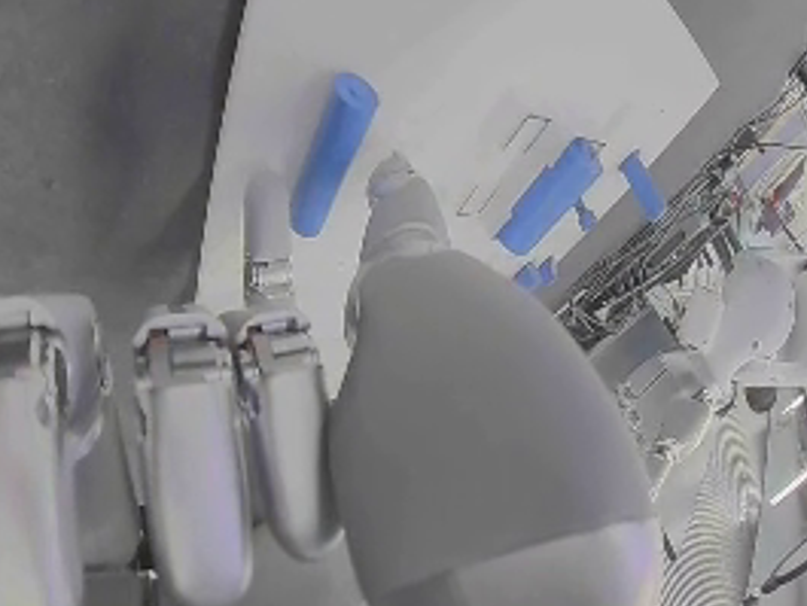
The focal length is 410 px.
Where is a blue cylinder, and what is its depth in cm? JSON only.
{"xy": [351, 108], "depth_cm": 11.4}
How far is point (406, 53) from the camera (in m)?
0.126
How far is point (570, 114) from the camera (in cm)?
19.5
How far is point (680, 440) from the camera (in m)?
0.296
